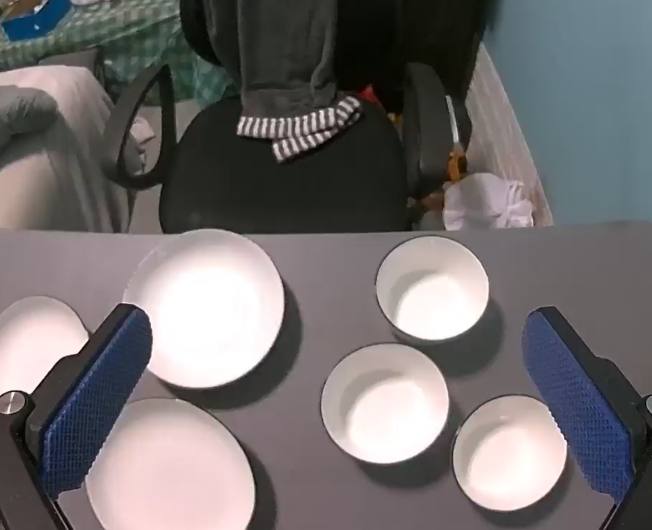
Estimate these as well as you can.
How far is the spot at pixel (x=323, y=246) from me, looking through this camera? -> 49.8 centimeters.
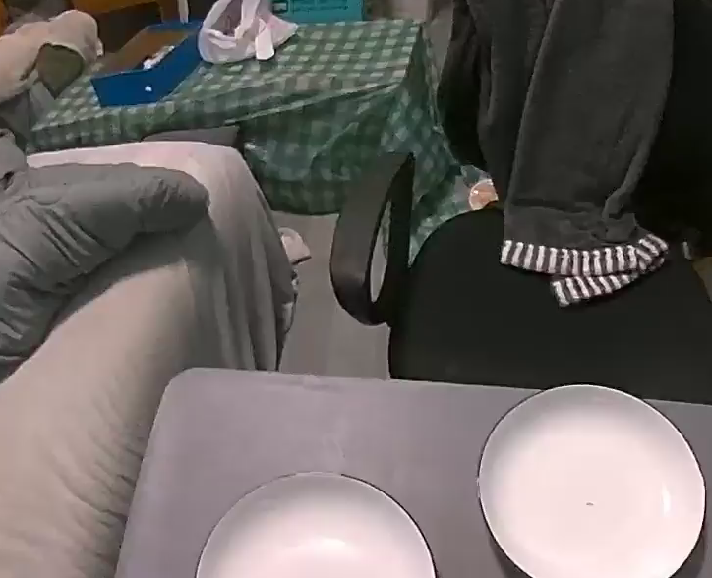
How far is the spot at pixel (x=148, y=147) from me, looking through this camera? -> 123.7 centimeters.
